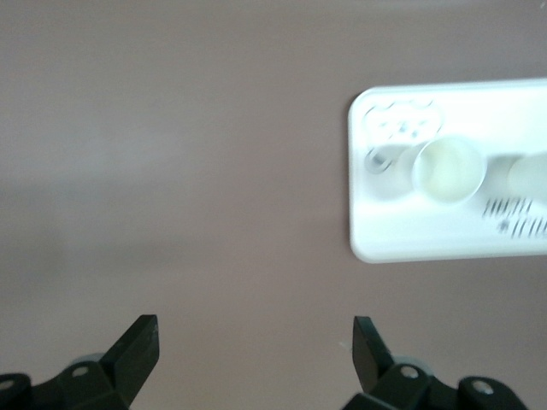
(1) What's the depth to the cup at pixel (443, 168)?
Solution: The estimated depth of the cup at pixel (443, 168) from the camera is 0.430 m.
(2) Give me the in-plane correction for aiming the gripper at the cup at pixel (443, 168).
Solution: In the plane perpendicular to the gripper's axis, the tool must move to align with the cup at pixel (443, 168) by 0.227 m to the right and 0.091 m up.
